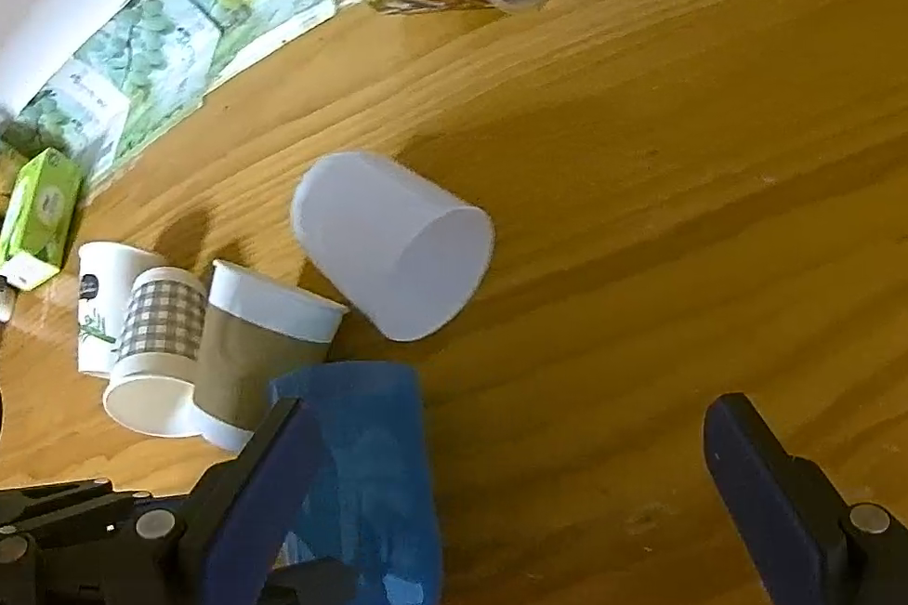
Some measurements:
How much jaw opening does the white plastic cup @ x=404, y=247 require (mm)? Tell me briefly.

The white plastic cup @ x=404, y=247 is roughly 61 millimetres across.

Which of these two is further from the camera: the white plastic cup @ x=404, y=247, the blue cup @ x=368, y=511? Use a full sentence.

Depth comparison of the white plastic cup @ x=404, y=247 and the blue cup @ x=368, y=511: the farther is the white plastic cup.

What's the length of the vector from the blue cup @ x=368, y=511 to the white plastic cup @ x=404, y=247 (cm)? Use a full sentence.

The distance separating the blue cup @ x=368, y=511 and the white plastic cup @ x=404, y=247 is roughly 10.1 centimetres.

